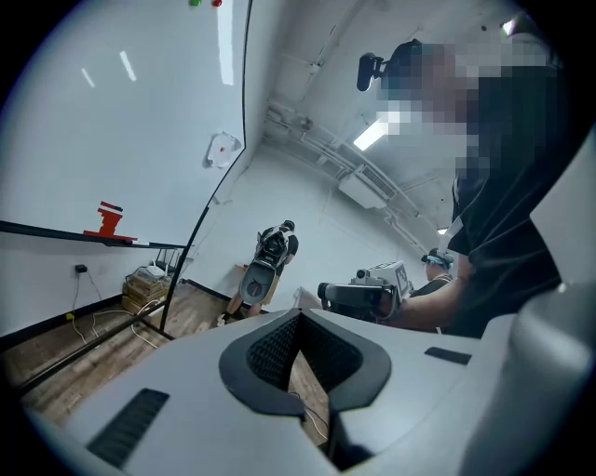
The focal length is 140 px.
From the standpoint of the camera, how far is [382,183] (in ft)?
7.896

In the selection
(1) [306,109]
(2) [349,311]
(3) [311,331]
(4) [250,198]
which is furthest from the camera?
(4) [250,198]

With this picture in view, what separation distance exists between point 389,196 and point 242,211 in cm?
290.9

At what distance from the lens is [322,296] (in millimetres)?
196

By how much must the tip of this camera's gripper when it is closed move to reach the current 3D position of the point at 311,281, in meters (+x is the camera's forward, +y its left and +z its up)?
(2.579, -0.263, -0.792)

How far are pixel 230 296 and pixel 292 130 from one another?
10.369ft

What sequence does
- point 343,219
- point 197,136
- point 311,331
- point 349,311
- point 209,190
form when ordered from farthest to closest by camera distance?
point 343,219, point 209,190, point 197,136, point 349,311, point 311,331

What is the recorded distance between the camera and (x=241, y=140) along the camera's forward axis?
2.925 feet

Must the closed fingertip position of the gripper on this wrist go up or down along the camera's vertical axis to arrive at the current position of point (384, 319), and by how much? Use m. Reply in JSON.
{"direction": "down", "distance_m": 0.092}

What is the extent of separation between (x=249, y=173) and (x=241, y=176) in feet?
0.509

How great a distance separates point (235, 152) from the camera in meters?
0.901

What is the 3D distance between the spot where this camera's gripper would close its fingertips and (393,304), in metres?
0.187

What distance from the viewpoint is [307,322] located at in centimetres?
9.2

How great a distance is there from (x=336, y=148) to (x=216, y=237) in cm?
270.9

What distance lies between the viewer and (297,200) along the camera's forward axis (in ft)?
9.018

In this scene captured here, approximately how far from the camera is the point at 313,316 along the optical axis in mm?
94

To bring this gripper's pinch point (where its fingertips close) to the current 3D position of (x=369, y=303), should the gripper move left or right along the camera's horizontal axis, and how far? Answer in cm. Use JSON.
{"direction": "right", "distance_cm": 10.5}

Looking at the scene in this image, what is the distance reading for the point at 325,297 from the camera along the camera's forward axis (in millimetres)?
193

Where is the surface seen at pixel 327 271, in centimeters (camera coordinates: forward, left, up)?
(280.4, -60.6, -67.1)

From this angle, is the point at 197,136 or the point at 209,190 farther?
the point at 209,190

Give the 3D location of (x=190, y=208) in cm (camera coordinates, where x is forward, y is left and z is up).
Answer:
(71.9, 64.6, 18.0)

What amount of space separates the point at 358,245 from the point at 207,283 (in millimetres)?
3193

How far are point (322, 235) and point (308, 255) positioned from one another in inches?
19.82

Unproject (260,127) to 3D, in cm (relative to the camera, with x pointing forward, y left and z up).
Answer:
(207.6, 66.4, 197.2)

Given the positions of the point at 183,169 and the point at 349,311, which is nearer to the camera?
the point at 349,311

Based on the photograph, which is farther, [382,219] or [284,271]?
[382,219]

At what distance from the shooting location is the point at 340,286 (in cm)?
18.9
